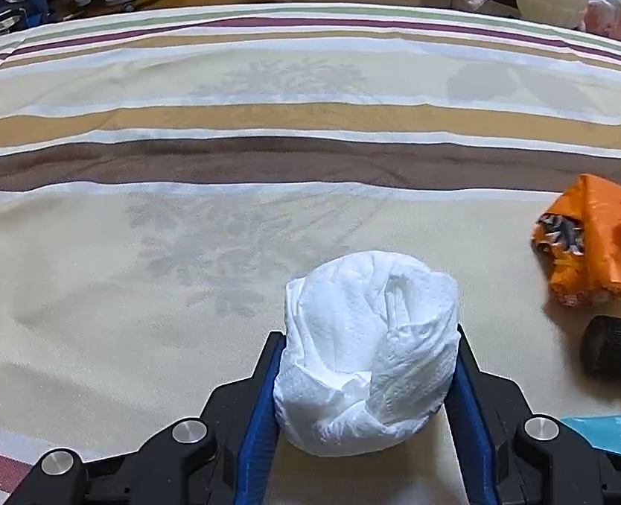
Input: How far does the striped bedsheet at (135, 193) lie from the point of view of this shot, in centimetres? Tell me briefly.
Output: Maybe 18.5 cm.
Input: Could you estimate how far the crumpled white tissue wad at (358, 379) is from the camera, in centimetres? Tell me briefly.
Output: Roughly 9.2 cm.
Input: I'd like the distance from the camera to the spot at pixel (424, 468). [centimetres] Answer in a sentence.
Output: The camera is 11.7 cm from the spot at pixel (424, 468).
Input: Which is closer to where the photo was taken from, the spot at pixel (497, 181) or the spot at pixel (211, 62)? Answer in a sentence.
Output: The spot at pixel (497, 181) is nearer the lens.
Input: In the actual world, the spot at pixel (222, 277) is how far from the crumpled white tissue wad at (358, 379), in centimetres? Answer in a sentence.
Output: It comes to 8.0 cm.
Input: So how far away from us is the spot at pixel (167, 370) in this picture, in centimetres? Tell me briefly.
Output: Looks like 13.7 cm.
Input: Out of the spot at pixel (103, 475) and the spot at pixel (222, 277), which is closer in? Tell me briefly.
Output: the spot at pixel (103, 475)
